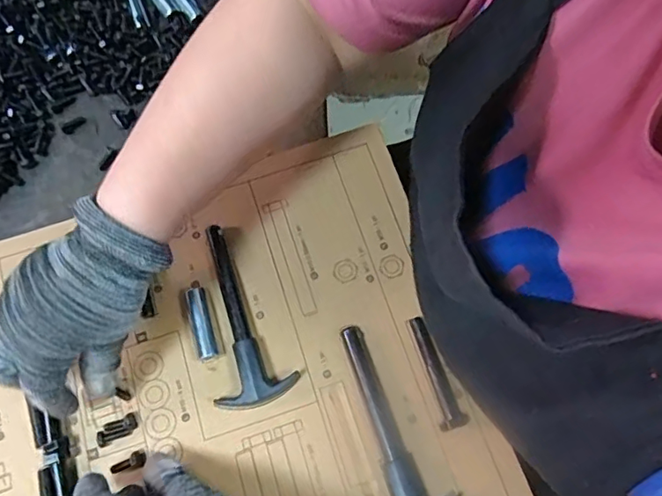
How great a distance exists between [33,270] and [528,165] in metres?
0.266

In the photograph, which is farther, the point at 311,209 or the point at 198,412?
the point at 311,209

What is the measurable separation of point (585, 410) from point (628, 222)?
0.082 metres

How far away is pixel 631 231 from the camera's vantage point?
0.653 ft

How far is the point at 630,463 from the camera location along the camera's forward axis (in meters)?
0.215

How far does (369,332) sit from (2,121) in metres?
0.350

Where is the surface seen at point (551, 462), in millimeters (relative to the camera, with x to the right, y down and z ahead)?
(107, 104, 257)

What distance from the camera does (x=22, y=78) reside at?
449 mm

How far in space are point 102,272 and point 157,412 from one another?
0.391 ft

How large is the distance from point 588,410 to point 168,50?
42.6cm

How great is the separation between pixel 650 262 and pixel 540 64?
3.78 inches

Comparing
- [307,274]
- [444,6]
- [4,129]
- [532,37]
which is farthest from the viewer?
[4,129]

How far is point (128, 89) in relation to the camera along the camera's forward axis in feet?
1.486

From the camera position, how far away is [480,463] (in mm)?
338

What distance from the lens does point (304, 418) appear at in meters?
0.351

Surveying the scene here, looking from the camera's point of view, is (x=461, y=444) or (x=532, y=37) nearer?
(x=532, y=37)

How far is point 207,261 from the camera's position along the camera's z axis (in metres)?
0.390

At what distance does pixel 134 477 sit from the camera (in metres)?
0.337

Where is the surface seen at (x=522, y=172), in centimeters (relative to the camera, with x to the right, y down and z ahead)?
(8.9, -3.5, 24.4)

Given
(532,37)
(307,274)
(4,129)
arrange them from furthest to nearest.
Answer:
(4,129) → (307,274) → (532,37)

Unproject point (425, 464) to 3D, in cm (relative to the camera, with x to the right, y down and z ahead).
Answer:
(6.1, 14.0, 34.0)

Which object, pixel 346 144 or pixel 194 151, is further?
pixel 346 144

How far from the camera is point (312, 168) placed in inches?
16.11
